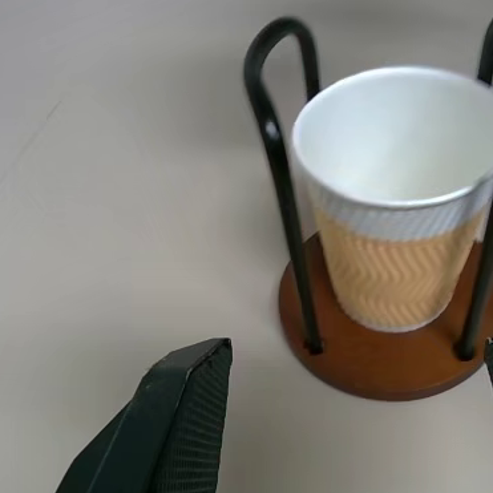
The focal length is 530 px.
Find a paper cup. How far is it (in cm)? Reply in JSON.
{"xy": [397, 146], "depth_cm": 20.9}
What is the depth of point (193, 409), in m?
0.077
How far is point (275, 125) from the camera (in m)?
0.146
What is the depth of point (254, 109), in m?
0.148
